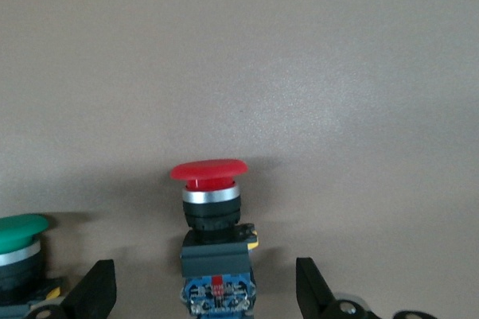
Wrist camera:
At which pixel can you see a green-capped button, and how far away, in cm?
<5, 235>, 15.1 centimetres
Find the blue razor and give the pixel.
no blue razor in view
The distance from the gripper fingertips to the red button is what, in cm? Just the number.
4.0
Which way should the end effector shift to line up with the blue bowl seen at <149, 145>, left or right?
not visible
